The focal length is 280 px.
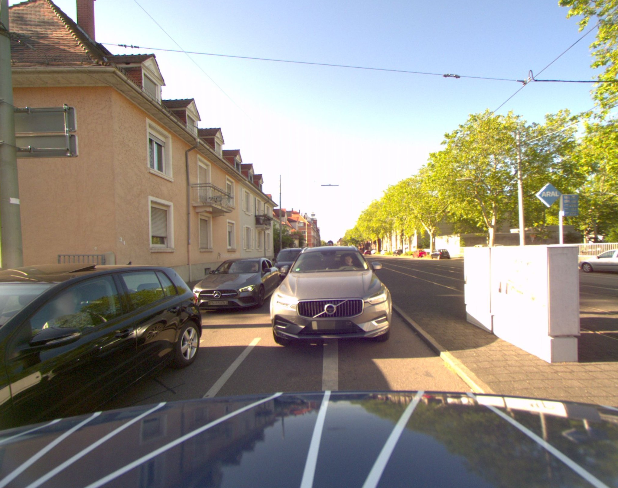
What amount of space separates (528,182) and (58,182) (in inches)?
1476

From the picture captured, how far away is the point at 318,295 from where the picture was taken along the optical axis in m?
4.05

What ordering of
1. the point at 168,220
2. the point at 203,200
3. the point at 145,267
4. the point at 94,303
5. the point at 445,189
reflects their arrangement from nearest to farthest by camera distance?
the point at 94,303 < the point at 145,267 < the point at 168,220 < the point at 203,200 < the point at 445,189

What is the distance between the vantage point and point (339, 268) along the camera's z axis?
23.8 feet

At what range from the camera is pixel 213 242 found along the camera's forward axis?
17458 mm

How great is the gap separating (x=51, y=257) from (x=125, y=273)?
228 cm

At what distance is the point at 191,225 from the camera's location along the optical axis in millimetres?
14935

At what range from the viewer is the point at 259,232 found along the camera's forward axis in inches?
1153

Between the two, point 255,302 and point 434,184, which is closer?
point 255,302

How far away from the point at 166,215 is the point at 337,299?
1155 centimetres

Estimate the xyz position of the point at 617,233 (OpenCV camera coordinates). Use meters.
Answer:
(27.76, -0.93, 22.77)

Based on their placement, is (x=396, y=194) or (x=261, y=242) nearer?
(x=261, y=242)

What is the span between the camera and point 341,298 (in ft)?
12.9

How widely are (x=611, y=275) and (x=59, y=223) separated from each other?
83.9 feet

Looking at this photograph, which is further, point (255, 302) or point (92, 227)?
point (92, 227)

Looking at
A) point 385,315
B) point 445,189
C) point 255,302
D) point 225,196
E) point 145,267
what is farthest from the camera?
point 445,189

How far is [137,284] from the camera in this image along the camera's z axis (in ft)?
11.4

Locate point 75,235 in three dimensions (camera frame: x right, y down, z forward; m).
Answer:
(-7.77, -0.27, 9.86)

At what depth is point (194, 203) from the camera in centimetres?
1529

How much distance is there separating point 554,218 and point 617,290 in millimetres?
50212

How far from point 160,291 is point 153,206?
32.3ft

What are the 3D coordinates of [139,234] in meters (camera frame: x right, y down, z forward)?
(-6.39, -0.36, 11.00)

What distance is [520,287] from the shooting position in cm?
342
